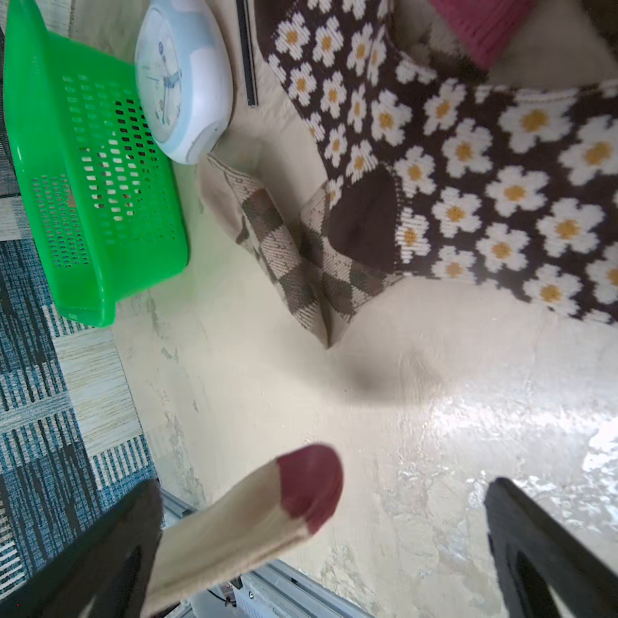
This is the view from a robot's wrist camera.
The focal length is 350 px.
### What's the left-right and up-down distance between where the gripper is pointing and the green basket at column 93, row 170 (metres)?
0.191 m left and 0.053 m up

### What is the depth gap between the gripper fingertips and the green basket, along the approach direction only (metres)?
0.237 m

